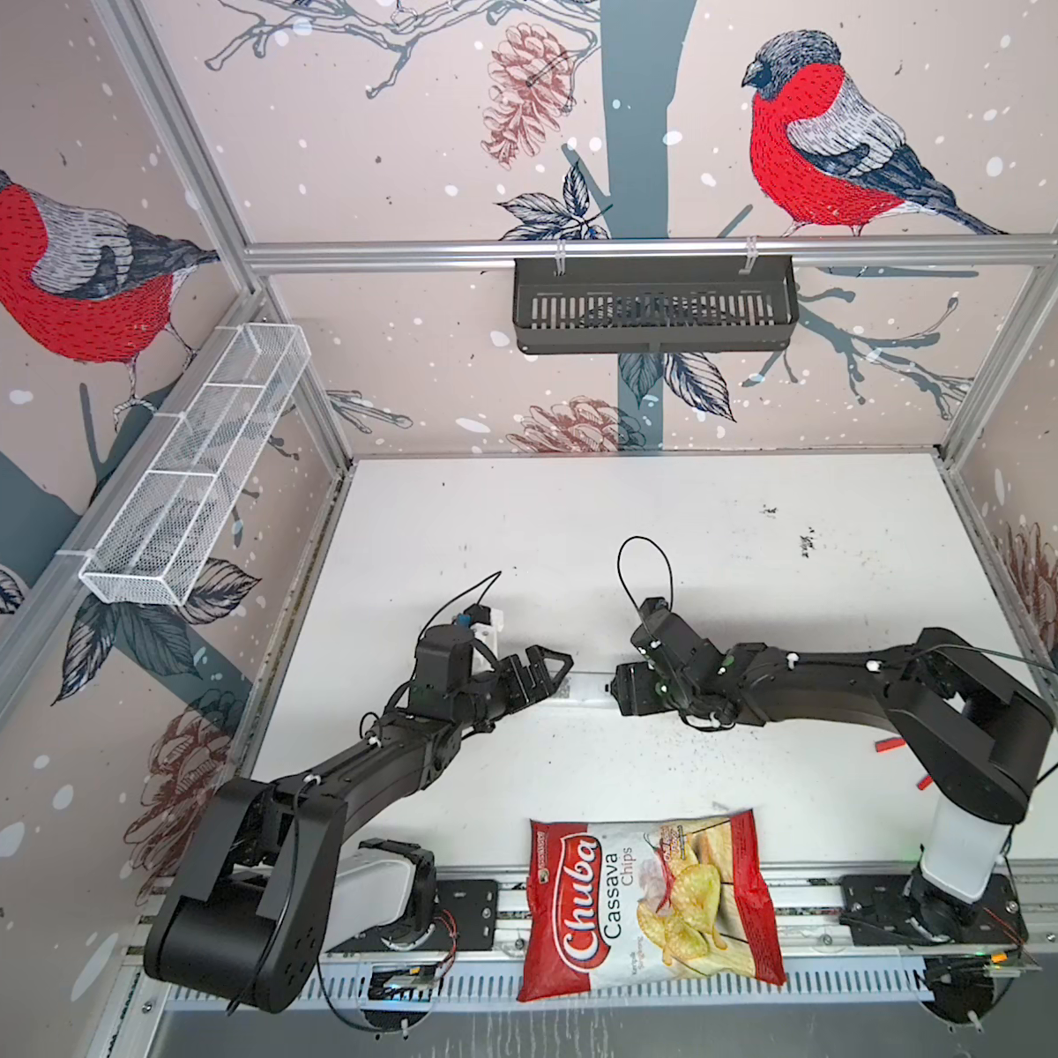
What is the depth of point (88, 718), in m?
0.701
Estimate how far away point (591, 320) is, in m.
1.092
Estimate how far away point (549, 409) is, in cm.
123.6
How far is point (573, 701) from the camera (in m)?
0.904
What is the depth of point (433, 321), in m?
1.092
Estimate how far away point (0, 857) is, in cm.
59.6
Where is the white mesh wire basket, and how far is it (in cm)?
(152, 549), 72.0 cm
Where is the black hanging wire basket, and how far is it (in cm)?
(562, 310), 97.0 cm
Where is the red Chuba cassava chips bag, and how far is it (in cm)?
(620, 903), 71.3 cm
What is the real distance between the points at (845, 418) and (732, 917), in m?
0.879
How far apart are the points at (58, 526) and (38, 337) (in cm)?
19.5
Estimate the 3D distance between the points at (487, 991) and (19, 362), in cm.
81.5
